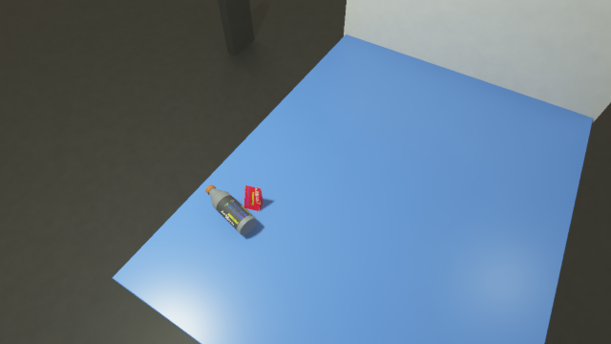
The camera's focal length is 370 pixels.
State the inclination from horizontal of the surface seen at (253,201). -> Roughly 64°
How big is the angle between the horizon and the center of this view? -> Roughly 53°
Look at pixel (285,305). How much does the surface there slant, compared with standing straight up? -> Roughly 90°
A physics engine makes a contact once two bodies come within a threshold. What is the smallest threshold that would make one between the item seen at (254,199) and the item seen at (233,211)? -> Roughly 1.9cm
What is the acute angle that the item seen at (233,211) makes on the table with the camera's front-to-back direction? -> Roughly 45°
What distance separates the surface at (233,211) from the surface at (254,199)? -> Roughly 8.3cm
